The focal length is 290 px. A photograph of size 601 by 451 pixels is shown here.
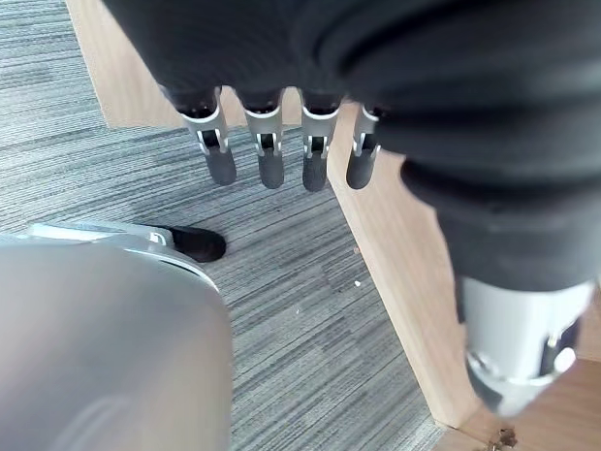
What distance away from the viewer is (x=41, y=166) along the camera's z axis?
529mm

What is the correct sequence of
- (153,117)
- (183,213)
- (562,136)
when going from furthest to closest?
(183,213) → (153,117) → (562,136)

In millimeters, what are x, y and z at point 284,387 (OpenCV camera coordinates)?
(-34, 344, 615)

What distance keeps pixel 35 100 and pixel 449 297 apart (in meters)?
0.99

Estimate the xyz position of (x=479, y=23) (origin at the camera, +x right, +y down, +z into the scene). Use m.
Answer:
(0.023, -0.026, 0.039)

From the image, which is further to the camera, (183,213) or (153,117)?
(183,213)

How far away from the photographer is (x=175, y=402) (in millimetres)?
119

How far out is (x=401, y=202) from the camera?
75.9cm

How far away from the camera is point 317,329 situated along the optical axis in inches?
26.36

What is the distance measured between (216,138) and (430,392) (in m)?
0.83

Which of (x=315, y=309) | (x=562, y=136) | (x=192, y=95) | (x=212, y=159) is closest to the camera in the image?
(x=562, y=136)

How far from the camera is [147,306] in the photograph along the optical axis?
0.458ft

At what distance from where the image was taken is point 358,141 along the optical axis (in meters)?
0.13

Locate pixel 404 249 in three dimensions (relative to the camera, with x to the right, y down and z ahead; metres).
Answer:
(0.263, 0.061, 0.734)

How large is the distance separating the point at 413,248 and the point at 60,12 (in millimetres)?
908

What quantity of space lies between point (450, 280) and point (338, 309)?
1.053ft

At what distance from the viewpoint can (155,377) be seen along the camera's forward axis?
4.61 inches

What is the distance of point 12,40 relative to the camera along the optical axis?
0.55 m

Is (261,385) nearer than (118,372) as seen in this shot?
No

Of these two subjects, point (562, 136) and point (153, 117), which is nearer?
point (562, 136)

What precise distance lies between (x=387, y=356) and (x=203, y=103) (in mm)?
769

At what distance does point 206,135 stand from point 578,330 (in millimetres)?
135

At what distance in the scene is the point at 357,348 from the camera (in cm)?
70.1
